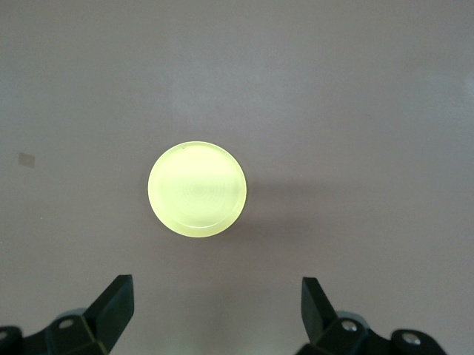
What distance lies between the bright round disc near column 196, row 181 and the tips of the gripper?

399 millimetres in a straight line.

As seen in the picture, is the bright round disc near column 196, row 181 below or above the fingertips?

In the picture, the bright round disc near column 196, row 181 is above the fingertips.

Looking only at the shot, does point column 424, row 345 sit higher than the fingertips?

No.

